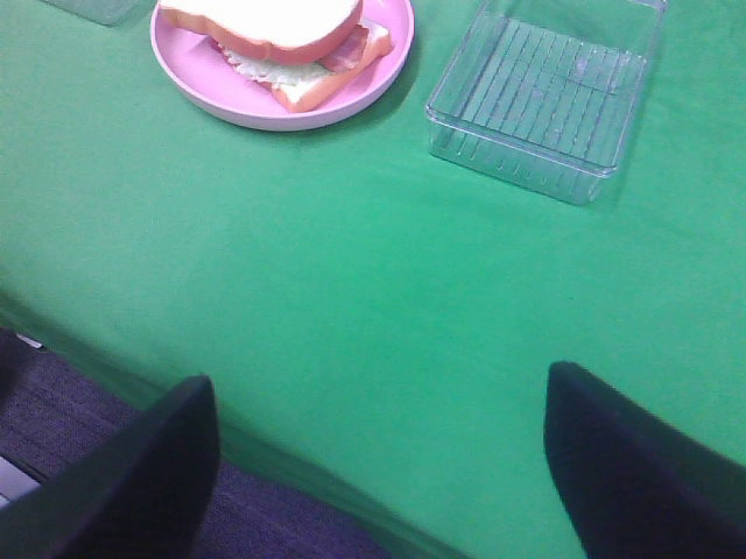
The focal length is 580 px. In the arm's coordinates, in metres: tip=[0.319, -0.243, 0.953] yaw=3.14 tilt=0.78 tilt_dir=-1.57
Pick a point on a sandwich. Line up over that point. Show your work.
Sandwich: at (301, 49)
Where the gripper would land: (363, 475)
Gap right in the image ≈ -0.045 m
Gap up in the image ≈ 0.286 m
Image right, in the arm's axes = (cos(yaw), sin(yaw)) = (cos(3.14), sin(3.14)) = (-1.000, 0.002)
Image up, in the arm's axes = (-sin(yaw), cos(yaw)) = (-0.002, -1.000)
Move = gap right × image right + gap up × image up = -0.045 × (-1.000, 0.002) + 0.286 × (-0.002, -1.000) = (0.044, -0.286) m
Target = tip + move = (0.319, -0.243) + (0.044, -0.286) = (0.363, -0.529) m
Length of the move = √(0.044² + (-0.286)²) = 0.289 m
Lined up already (within 0.02 m)? 0.289 ≥ 0.02, so no
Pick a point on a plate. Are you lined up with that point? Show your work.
Plate: at (192, 63)
Where the gripper would land: (363, 475)
Gap right in the image ≈ -0.136 m
Gap up in the image ≈ 0.310 m
Image right, in the arm's axes = (cos(yaw), sin(yaw)) = (cos(3.14), sin(3.14)) = (-1.000, 0.002)
Image up, in the arm's axes = (-sin(yaw), cos(yaw)) = (-0.002, -1.000)
Move = gap right × image right + gap up × image up = -0.136 × (-1.000, 0.002) + 0.310 × (-0.002, -1.000) = (0.135, -0.310) m
Target = tip + move = (0.319, -0.243) + (0.135, -0.310) = (0.454, -0.553) m
Length of the move = √(0.135² + (-0.310)²) = 0.338 m
Lined up (within 0.02 m)? 0.338 ≥ 0.02, so no
